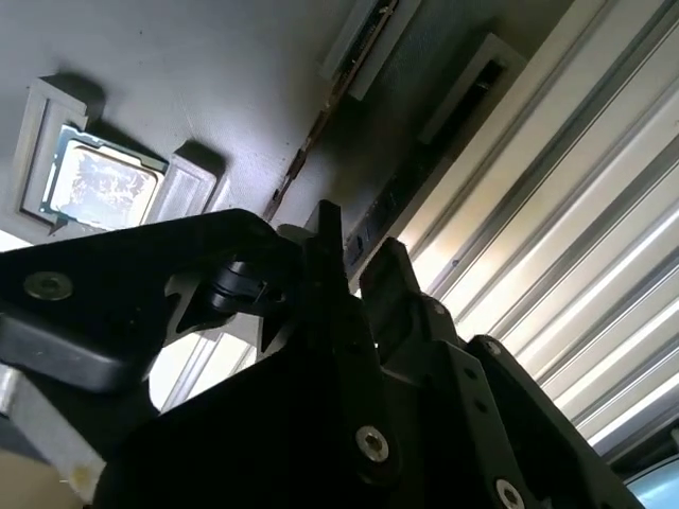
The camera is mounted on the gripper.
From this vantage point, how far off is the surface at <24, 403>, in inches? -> 2.5 inches.
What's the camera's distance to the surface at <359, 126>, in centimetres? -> 15.0 centimetres.
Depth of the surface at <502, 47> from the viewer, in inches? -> 4.7 inches.
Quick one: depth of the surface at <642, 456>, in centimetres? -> 24.0 centimetres.
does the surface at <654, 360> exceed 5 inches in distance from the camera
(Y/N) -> Y.
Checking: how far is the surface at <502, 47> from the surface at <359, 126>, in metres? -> 0.052 metres.
